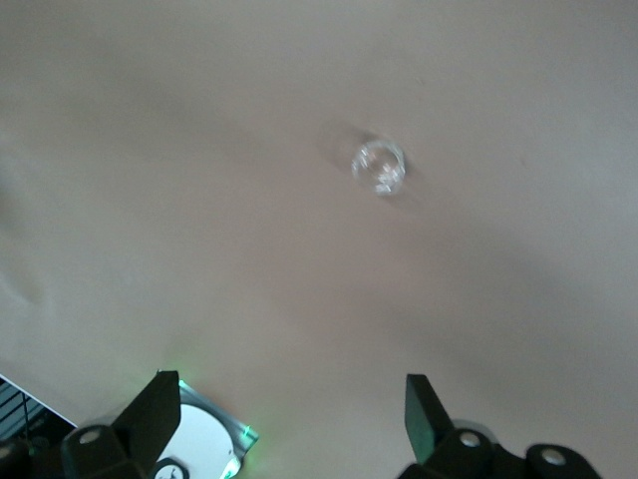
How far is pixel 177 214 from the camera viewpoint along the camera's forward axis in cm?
50.7

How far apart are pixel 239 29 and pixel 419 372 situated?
0.46 m

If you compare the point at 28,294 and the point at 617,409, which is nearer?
the point at 617,409

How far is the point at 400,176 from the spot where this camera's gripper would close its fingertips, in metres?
0.30

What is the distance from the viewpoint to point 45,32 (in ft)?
1.51

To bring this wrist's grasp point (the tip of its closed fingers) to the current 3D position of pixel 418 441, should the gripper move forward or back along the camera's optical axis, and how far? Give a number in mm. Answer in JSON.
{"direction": "back", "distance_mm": 33}

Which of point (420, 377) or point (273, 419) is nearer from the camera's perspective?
point (420, 377)

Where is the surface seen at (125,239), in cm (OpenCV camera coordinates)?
(-27.8, -0.3, 54.4)

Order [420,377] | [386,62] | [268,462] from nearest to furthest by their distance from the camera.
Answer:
[420,377] → [386,62] → [268,462]

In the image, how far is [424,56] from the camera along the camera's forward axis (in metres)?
0.37

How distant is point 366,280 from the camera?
1.568 ft

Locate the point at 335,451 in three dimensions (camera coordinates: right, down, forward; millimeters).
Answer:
(22, 327, 597)

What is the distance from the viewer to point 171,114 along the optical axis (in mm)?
458

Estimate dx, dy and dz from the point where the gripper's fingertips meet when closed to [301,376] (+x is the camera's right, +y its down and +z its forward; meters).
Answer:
(-0.018, 0.137, 0.395)

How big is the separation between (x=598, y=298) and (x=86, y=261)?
2.223 ft

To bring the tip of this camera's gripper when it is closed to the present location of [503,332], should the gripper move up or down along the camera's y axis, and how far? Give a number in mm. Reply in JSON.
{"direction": "down", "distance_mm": 50}

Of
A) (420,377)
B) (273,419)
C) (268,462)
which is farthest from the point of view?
(268,462)

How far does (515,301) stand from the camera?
1.450 feet

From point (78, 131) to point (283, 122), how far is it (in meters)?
0.28

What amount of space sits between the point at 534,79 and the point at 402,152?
5.44 inches

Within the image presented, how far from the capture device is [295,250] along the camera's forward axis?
0.49 meters

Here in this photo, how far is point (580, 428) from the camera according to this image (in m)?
0.48

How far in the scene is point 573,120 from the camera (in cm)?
36.4

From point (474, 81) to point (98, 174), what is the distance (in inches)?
18.69

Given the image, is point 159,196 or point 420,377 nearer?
point 420,377

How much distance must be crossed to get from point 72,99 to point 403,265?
463mm

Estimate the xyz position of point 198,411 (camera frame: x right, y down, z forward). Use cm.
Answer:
(-19.6, 27.2, 61.3)
